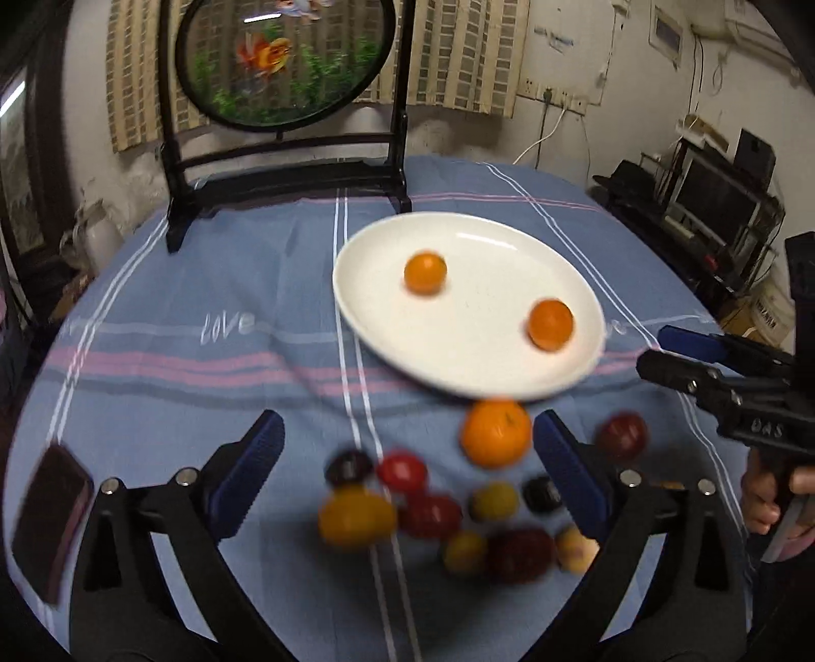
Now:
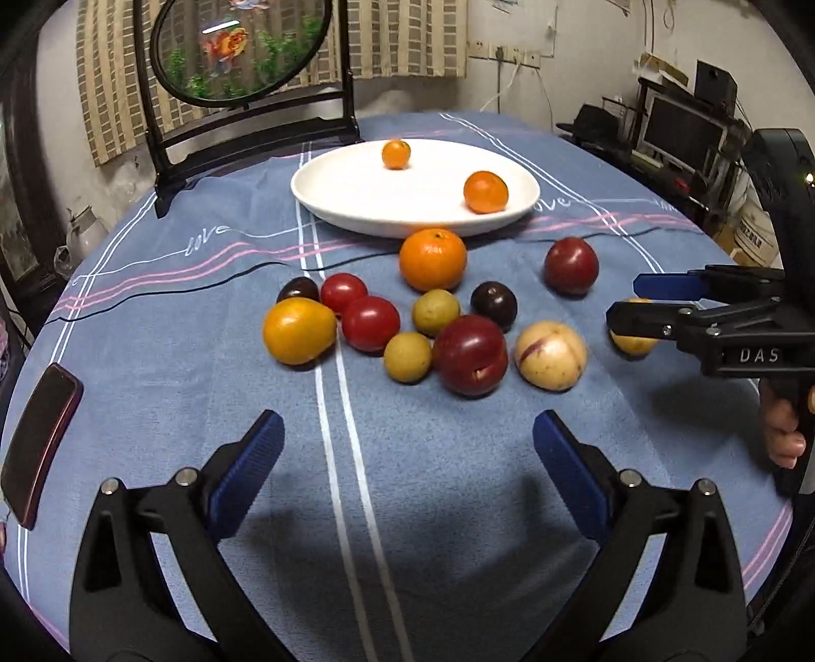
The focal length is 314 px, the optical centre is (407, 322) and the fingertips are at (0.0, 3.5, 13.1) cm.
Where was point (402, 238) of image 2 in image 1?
[464, 399]
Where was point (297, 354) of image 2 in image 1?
[356, 547]
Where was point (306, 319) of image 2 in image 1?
[371, 525]
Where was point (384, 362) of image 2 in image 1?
[441, 558]
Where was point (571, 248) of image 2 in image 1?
[628, 426]
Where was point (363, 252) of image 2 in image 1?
[415, 398]
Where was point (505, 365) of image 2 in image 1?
[549, 566]
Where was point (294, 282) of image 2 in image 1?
[346, 454]
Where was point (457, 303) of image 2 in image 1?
[515, 496]
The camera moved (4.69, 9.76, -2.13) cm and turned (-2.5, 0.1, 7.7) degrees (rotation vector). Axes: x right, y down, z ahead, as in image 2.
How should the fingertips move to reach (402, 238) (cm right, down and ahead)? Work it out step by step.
Same point in image 1: (464, 399)
Lens distortion: small
Corrected for the turn = (464, 399) rotated by (2.5, -0.1, -7.7) degrees = (472, 376)
Shift in y = 376 - 238 = 138 px
Pixels from centre = 376 - 322 = 54 px
Depth = (focal length × move down - pixels from centre × move ahead) / shift = (314 × 9.76 - 54 × (-2.13)) / 138 = (3064.64 - (-115.02)) / 138 = 3179.66 / 138 = 23.0 cm
Right of the camera ≈ -0.4 cm
Down from the camera ≈ -6.3 cm
From the fingertips = (right, down, depth) - fingertips = (-0.4, -6.3, 23.0) - (0.0, 3.5, 13.1) = (-0.4, -9.8, 9.9) cm
Would closing now pinch that exact spot? no
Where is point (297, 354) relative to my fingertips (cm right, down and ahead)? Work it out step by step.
Same point in image 1: (356, 547)
Lens distortion: too large to triangulate
Depth ≈ 15.8 cm
Right of the camera ≈ -5.8 cm
Down from the camera ≈ 1.7 cm
From the fingertips = (right, down, depth) - fingertips = (-5.8, 1.7, 15.8) - (0.0, 3.5, 13.1) = (-5.8, -1.8, 2.7) cm
Would closing now pinch that exact spot? no
